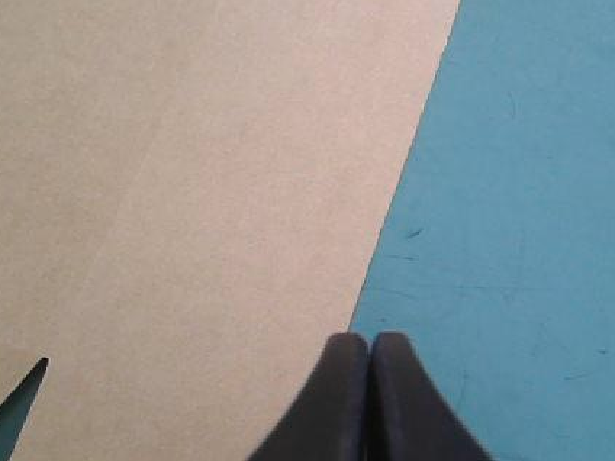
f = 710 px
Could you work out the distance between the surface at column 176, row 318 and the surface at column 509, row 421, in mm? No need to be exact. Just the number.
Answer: 133
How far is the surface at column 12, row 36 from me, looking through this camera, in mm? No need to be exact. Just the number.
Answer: 305
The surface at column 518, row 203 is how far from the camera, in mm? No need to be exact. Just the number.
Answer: 294
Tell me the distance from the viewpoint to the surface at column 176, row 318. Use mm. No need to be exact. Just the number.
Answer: 280
